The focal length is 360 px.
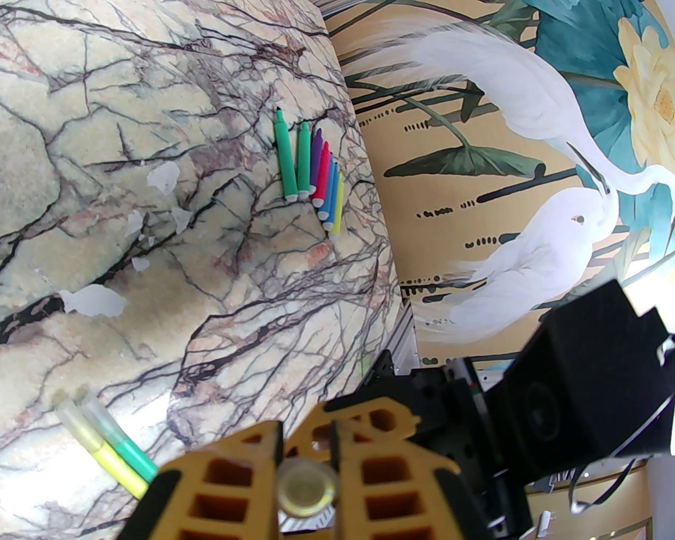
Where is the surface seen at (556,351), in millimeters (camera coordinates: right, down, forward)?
(57, 21, 62)

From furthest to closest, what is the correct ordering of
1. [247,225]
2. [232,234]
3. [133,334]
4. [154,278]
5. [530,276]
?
1. [530,276]
2. [247,225]
3. [232,234]
4. [154,278]
5. [133,334]

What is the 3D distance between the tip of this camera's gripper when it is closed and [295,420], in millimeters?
298

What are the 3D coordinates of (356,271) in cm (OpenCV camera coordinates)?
(7.8, 1.9, 55.0)

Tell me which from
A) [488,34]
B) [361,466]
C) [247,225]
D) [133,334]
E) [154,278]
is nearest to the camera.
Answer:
[361,466]

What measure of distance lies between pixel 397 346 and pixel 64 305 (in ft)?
2.035

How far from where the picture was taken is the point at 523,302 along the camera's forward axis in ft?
2.212

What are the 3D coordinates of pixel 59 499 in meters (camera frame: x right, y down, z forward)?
(-0.155, 0.151, 0.132)

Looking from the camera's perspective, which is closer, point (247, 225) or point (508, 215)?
point (247, 225)

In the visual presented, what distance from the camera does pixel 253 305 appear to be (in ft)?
1.091

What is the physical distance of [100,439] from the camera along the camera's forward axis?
0.166 meters

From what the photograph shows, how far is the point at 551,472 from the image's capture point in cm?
6.3

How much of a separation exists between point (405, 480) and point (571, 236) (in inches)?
30.08

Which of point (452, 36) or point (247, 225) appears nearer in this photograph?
point (247, 225)

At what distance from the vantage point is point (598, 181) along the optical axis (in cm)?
52.1

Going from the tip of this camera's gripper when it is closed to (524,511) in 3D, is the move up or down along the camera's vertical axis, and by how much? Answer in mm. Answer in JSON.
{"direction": "down", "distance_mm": 58}

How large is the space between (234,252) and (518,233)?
61.1 centimetres

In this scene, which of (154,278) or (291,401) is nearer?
(154,278)

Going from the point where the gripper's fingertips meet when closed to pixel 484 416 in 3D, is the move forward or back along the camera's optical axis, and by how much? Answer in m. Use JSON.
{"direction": "forward", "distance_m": 0.026}

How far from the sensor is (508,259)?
669 mm

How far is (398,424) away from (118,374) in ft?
0.591

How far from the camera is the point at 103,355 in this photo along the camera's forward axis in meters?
0.194

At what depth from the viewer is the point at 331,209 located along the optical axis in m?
0.478

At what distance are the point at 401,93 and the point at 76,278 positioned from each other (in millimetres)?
702

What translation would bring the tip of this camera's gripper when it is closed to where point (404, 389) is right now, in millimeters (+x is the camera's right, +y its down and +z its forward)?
(45, 7, 39)

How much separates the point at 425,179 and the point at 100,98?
25.45 inches

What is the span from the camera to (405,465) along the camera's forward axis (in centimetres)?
6.4
